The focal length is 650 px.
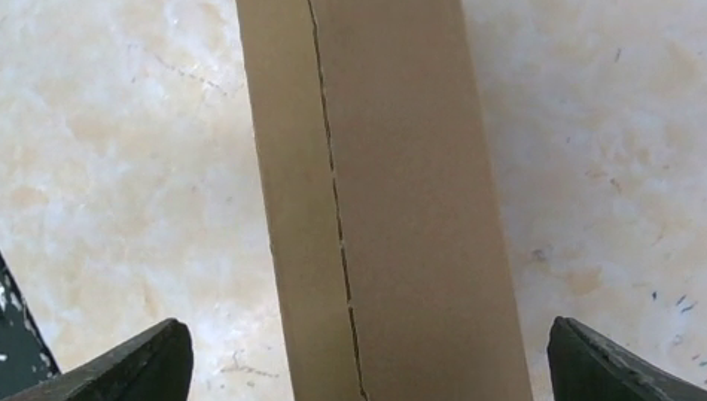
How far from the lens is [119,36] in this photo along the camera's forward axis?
1.298ft

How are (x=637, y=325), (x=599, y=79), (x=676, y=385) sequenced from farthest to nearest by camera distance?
(x=599, y=79) → (x=637, y=325) → (x=676, y=385)

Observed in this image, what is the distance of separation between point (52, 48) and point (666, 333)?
0.39 meters

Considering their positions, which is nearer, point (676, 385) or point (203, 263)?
point (676, 385)

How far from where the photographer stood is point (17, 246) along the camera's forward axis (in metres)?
0.38

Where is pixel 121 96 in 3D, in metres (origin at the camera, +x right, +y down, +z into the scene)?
(-0.136, -0.061, 0.390)

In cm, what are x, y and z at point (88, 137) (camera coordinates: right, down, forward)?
(-15.5, -3.6, 38.8)

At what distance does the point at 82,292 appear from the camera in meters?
0.37

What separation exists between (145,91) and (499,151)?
208 millimetres

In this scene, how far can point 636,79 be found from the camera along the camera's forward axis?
34.9cm

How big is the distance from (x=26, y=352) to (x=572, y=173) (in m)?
0.32

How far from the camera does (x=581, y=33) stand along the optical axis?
35.8 centimetres

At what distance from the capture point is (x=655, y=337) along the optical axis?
12.85 inches

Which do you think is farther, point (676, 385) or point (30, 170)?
point (30, 170)

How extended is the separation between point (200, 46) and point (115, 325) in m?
0.17

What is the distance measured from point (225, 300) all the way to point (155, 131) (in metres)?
0.11

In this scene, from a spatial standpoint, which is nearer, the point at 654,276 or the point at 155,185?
the point at 654,276

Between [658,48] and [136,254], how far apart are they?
0.31m

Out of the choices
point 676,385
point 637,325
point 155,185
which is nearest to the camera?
point 676,385

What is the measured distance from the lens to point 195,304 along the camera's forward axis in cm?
36.3

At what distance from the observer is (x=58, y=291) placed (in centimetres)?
37.5

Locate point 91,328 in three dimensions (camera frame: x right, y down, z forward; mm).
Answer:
(-149, 73, 369)

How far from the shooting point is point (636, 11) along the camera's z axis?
0.35 m
